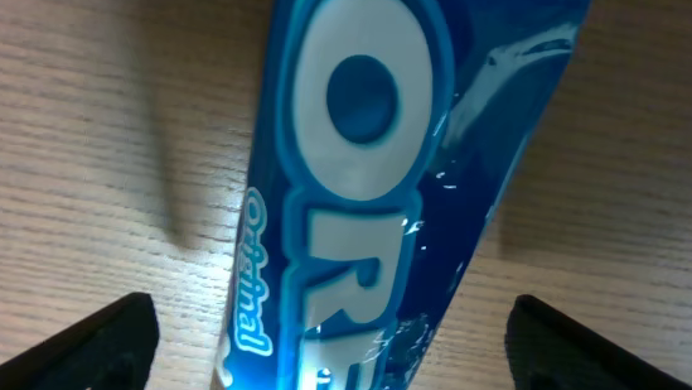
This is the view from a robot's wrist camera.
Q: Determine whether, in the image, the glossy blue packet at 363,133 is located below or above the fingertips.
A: above
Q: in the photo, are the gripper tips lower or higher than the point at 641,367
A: higher
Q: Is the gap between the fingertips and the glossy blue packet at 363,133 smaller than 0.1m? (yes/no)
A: yes
